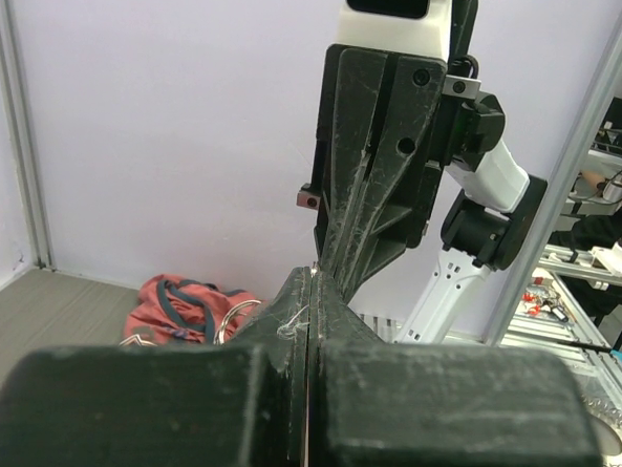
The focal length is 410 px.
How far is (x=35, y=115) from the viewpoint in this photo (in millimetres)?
802

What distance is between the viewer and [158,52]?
72.0 cm

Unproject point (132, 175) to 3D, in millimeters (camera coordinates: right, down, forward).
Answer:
(-361, -117, 830)

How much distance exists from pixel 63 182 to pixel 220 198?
1.121 feet

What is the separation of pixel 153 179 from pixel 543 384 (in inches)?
34.32

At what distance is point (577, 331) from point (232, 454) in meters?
1.157

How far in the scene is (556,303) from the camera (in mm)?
1040

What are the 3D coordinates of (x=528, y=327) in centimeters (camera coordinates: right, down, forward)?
(50.7, 22.0, 95.0)

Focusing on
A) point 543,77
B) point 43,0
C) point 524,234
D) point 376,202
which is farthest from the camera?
point 43,0

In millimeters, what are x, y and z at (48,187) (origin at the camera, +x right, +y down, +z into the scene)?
(-558, -98, 868)

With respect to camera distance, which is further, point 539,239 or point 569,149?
point 539,239

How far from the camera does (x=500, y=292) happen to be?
32.77 inches

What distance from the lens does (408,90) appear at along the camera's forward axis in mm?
189

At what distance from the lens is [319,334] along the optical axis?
8.7cm

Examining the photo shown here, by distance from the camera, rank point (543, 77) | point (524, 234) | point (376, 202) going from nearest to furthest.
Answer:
1. point (376, 202)
2. point (524, 234)
3. point (543, 77)

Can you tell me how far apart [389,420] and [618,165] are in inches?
41.16

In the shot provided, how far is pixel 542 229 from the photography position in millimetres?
742

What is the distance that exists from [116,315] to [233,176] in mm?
354

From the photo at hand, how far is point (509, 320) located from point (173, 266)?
2.379 feet

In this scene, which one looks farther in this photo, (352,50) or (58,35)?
(58,35)

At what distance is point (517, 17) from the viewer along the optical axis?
62.9 centimetres

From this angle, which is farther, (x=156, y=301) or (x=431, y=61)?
(x=156, y=301)

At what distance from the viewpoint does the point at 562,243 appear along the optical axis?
1.363 meters
